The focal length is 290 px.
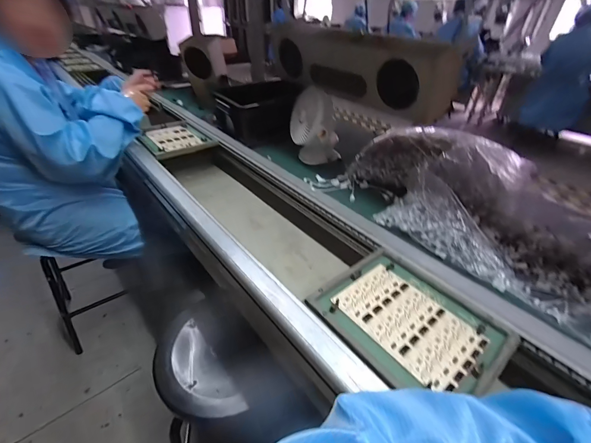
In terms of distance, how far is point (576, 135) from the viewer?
6.644ft

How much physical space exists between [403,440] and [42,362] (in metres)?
1.409

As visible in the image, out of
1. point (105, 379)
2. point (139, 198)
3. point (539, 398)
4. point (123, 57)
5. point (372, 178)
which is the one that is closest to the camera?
point (539, 398)

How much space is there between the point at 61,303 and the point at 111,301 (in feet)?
1.037

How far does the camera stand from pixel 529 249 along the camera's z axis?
0.536 metres

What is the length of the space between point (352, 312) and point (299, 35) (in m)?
0.796

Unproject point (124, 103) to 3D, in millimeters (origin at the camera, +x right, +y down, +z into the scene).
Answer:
(-478, -331, 820)

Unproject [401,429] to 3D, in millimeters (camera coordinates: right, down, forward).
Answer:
(100, 197, 277)

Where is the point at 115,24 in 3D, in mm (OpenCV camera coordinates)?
(-1159, -1267, 1886)

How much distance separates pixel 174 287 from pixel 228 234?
0.918 metres

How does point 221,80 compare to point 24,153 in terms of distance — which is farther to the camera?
point 221,80

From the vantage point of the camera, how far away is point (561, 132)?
2.148 m

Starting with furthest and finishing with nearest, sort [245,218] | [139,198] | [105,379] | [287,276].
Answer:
1. [139,198]
2. [105,379]
3. [245,218]
4. [287,276]

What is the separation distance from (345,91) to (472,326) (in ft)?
2.224

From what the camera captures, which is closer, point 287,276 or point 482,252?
point 482,252

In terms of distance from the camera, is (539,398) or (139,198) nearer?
(539,398)

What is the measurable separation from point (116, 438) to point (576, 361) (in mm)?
1199

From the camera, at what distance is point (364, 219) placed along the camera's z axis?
627 mm

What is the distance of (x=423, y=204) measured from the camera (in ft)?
1.869

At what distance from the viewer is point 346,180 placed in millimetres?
750

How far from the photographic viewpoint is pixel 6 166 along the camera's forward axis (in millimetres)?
768

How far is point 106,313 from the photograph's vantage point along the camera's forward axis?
1327 millimetres

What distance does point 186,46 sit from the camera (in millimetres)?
1104
